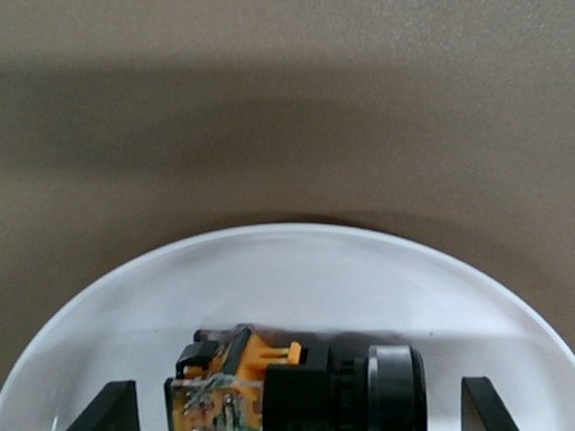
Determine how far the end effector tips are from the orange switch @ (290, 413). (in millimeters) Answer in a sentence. The gap is 26 millimeters.
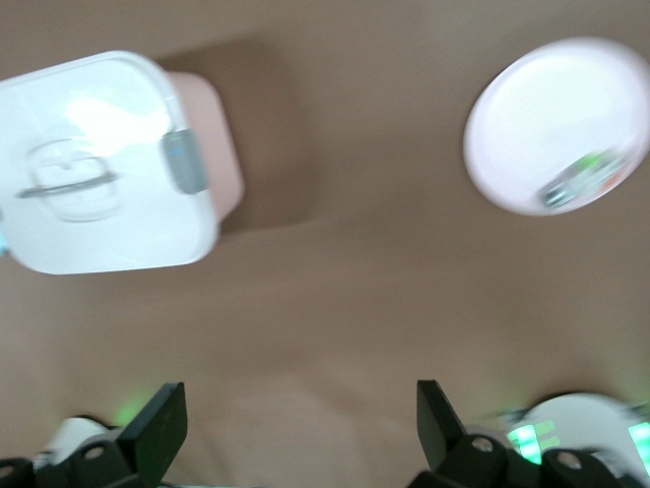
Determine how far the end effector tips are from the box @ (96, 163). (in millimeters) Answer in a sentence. The gap is 410 millimeters.
